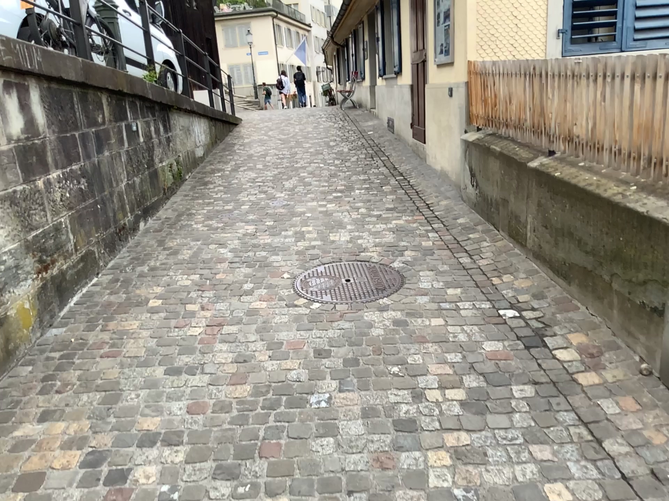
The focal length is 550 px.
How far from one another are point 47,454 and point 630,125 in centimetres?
294

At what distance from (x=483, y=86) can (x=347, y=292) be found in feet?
7.33

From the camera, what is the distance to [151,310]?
3.45 meters

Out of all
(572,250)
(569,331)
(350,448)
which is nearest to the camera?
(350,448)

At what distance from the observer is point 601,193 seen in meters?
2.78

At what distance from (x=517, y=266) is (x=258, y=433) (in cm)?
228

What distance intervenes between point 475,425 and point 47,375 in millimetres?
2061

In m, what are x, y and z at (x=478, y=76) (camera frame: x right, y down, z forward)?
(1.25, -1.46, 4.62)

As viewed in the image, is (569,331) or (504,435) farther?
(569,331)

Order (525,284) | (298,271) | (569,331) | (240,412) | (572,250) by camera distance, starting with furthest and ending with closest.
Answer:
(298,271)
(525,284)
(572,250)
(569,331)
(240,412)

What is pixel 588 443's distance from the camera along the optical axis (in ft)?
6.87

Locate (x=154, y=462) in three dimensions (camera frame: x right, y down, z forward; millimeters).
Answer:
(-662, 802, 2105)

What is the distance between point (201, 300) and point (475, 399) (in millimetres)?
1899

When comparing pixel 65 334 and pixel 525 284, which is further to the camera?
pixel 525 284

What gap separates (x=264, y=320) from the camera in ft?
10.6

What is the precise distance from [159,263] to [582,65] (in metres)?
3.17

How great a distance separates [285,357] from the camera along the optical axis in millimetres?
2820

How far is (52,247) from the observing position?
3.22 m

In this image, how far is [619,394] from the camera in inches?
92.9

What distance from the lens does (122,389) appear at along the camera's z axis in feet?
8.54

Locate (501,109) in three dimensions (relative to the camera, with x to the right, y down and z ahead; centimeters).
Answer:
(132, -108, 423)

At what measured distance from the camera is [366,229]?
4785 millimetres

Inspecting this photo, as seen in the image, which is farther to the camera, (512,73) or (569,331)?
(512,73)
